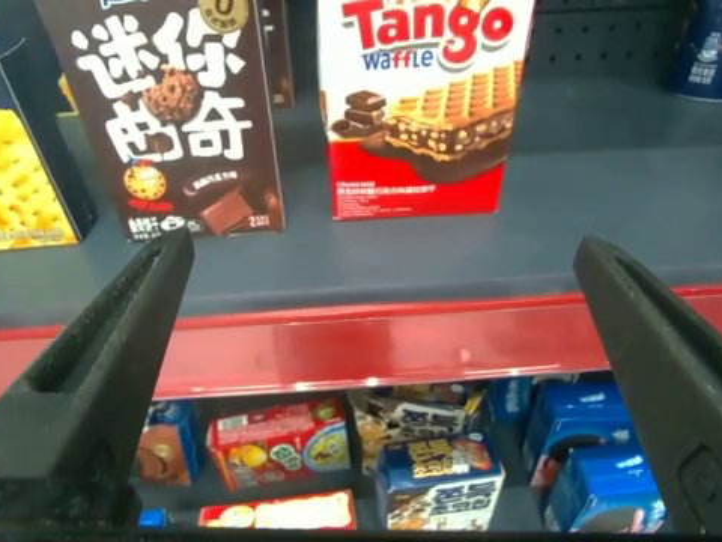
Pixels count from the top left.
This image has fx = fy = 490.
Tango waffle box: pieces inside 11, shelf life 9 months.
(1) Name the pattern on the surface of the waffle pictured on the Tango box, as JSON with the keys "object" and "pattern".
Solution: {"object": "waffle pictured on the Tango box", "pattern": "grid"}
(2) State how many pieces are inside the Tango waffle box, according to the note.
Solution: 11 pieces
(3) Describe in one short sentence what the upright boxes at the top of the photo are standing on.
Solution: They are standing on a dark grey shelf with a red front edge.
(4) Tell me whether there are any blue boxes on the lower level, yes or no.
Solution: Yes, there are.
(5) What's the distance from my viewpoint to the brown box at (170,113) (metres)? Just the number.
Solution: 0.232
